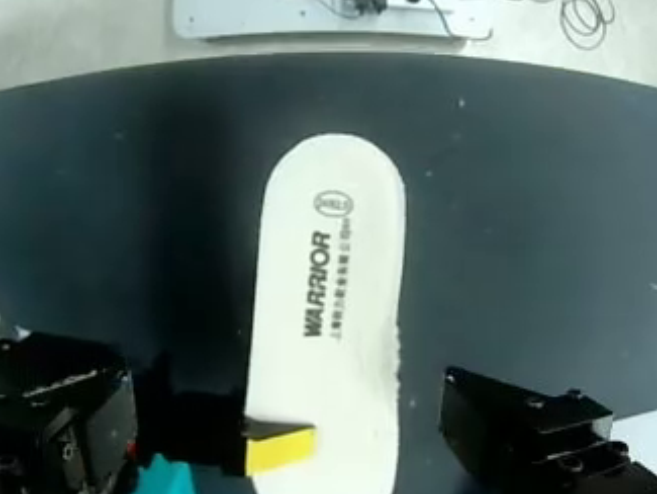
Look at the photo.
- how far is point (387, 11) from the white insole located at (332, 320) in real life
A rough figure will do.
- 93 centimetres.
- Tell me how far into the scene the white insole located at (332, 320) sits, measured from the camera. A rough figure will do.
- 20 centimetres.
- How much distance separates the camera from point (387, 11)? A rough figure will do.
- 90 centimetres.
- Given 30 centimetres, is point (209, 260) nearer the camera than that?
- Nope.
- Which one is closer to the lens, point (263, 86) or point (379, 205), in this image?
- Point (379, 205).
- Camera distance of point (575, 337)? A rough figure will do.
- 38 centimetres.
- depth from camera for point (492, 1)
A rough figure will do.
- 98 centimetres.
